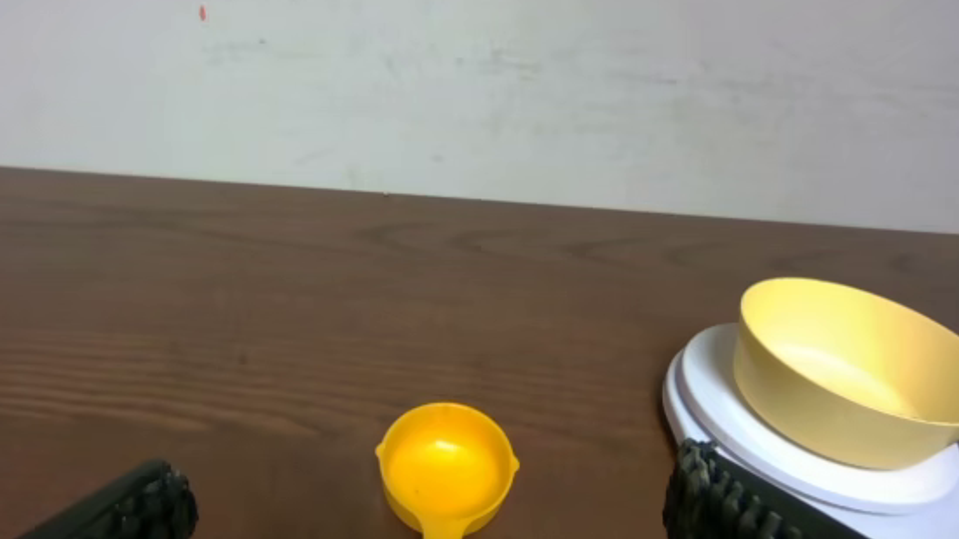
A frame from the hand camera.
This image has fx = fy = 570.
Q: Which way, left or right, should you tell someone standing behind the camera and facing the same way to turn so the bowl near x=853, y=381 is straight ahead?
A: right
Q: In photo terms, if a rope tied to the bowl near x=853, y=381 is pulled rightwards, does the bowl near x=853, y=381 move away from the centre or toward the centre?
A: away from the centre
